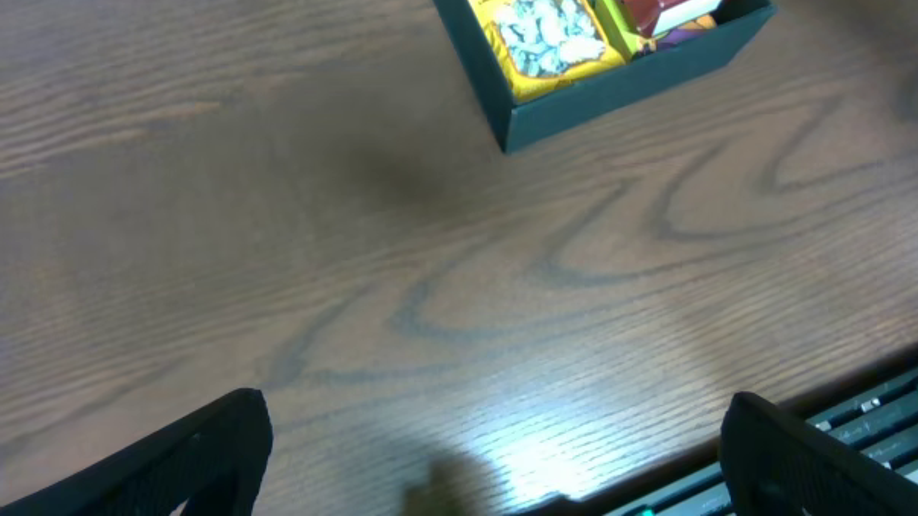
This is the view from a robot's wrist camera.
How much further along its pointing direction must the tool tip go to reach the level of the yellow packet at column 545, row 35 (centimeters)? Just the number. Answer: 33.0
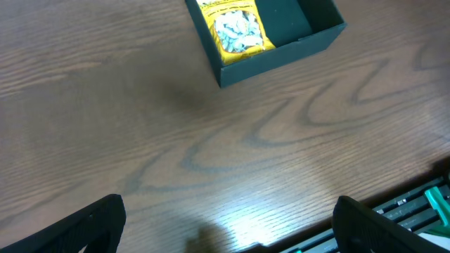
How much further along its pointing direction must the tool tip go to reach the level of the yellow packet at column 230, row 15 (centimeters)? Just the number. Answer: 34.6
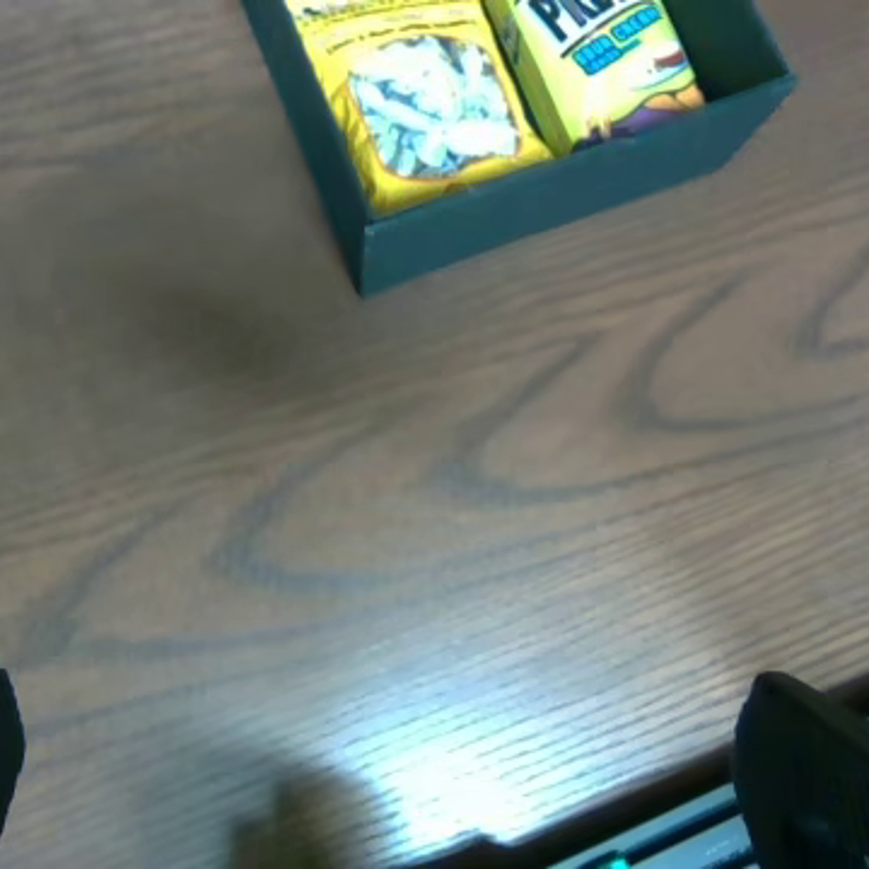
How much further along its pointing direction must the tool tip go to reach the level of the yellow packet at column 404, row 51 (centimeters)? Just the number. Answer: 34.6
